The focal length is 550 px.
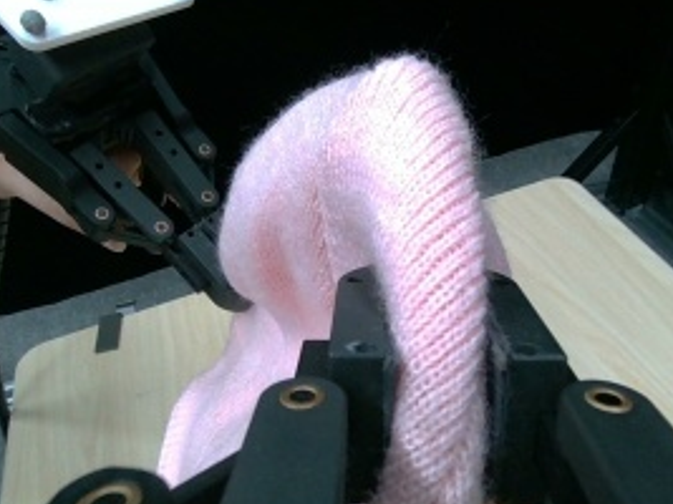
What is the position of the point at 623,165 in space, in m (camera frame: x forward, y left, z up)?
(1.400, -0.756, 0.228)

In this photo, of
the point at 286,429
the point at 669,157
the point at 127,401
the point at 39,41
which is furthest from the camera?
the point at 669,157

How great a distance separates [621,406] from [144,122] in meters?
0.223

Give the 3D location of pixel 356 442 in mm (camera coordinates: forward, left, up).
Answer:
(79, -3, -28)

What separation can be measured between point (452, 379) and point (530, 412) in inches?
0.48

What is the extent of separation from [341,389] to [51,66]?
18.0cm

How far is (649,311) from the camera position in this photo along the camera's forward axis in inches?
18.14

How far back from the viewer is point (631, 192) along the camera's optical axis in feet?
4.709

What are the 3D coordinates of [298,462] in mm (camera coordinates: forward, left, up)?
(60, 4, -23)

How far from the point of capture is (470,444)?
0.077 metres

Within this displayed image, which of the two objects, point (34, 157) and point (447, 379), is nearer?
point (447, 379)

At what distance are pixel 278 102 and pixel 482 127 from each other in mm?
522

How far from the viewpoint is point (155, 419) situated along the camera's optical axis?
0.453 metres

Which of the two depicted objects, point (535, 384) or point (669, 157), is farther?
point (669, 157)

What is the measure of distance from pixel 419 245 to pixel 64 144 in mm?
186

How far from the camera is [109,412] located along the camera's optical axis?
0.466 meters

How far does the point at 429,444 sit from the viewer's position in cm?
7.6

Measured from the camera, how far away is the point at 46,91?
203mm

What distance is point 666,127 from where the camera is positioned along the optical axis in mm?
1270

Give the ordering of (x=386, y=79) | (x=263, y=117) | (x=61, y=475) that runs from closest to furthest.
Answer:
(x=386, y=79) → (x=61, y=475) → (x=263, y=117)

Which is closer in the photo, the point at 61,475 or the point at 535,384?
the point at 535,384

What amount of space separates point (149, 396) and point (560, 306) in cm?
36.7

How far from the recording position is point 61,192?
0.214m
